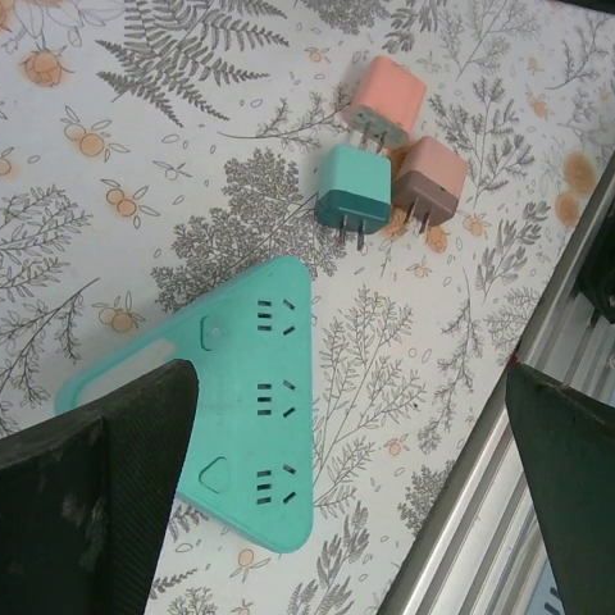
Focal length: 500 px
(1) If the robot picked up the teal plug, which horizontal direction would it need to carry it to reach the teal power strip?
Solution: left
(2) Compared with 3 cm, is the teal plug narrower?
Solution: No
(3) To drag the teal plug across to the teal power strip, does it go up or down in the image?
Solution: down
